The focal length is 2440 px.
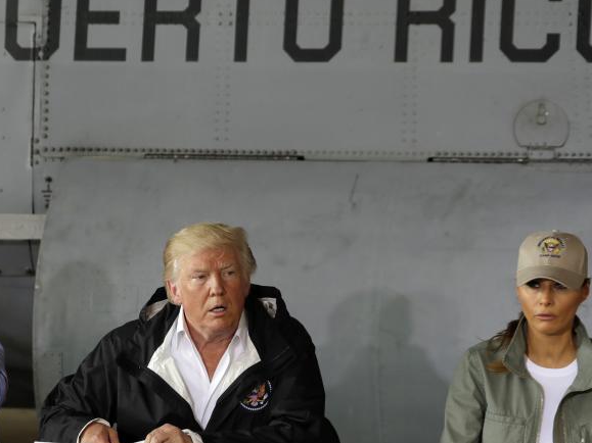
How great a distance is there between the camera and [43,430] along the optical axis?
7538 mm

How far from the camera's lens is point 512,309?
9.90 metres

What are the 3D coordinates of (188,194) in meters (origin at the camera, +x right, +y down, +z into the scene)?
(-0.47, -0.12, 10.62)

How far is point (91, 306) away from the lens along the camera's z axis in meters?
10.4

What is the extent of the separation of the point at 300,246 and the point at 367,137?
810 mm

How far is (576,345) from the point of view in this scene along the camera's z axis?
7.93 meters

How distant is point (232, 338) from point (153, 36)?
364 centimetres

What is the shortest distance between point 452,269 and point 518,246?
0.29m

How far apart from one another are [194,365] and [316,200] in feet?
9.05

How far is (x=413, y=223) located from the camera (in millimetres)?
10171

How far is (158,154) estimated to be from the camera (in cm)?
1107

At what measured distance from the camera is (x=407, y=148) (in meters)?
10.8

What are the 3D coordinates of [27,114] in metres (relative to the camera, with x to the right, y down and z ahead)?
(-1.26, -0.50, 11.42)

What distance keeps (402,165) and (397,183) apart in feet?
0.58

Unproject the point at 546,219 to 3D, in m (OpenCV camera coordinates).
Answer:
(1.03, -0.01, 10.05)

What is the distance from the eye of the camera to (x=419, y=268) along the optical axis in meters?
10.1

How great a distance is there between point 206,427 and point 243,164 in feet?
11.0

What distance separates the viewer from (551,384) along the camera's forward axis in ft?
25.7

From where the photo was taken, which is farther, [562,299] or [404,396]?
[404,396]

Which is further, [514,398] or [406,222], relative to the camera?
[406,222]
